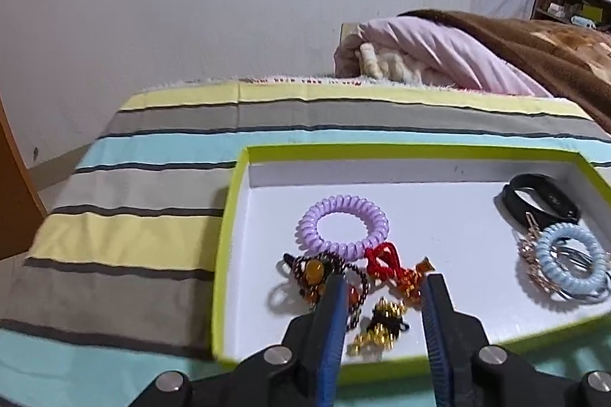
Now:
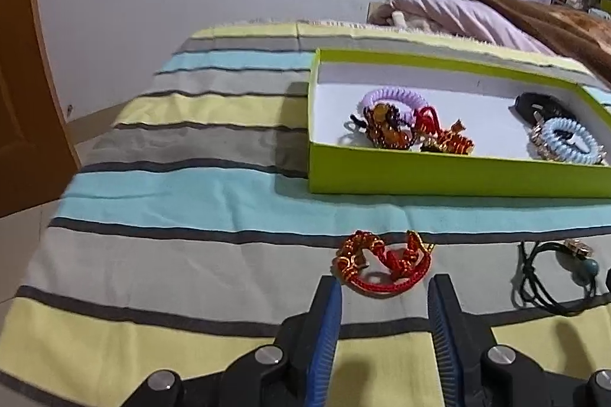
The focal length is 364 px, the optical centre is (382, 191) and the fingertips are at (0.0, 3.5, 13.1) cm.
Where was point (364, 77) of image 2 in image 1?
[309, 176]
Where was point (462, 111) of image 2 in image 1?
[436, 215]
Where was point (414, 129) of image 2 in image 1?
[365, 277]
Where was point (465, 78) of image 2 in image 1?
[439, 165]
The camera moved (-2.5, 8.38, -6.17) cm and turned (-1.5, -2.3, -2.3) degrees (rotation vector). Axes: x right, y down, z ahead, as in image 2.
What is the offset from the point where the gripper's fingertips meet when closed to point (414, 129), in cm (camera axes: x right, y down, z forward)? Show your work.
Same point in image 1: (365, 277)
Lens distortion: small
Corrected for the turn = (365, 277) rotated by (1.5, 2.3, 2.3) degrees = (376, 266)
Parallax in y = 266 − 129 = 137 px
Pixels from centre = 266 − 191 = 75 px
Depth = (focal length × move down − pixels from centre × move ahead) ÷ parallax = (364 × 8.38 − 75 × (-6.17)) ÷ 137 = (3050.32 − (-462.75)) ÷ 137 = 3513.07 ÷ 137 = 25.6 cm
Right of the camera = (x − centre x) × depth ÷ focal length = (414 − 382) × 25.6 ÷ 364 = 2.3 cm
Down from the camera = (y − centre y) × depth ÷ focal length = (129 − 191) × 25.6 ÷ 364 = -4.4 cm
From the fingertips = (right, down, depth) − fingertips = (2.3, -4.4, 25.6) − (0.0, 3.5, 13.1) = (2.3, -7.9, 12.5) cm
Is that point where the fingertips would close? no
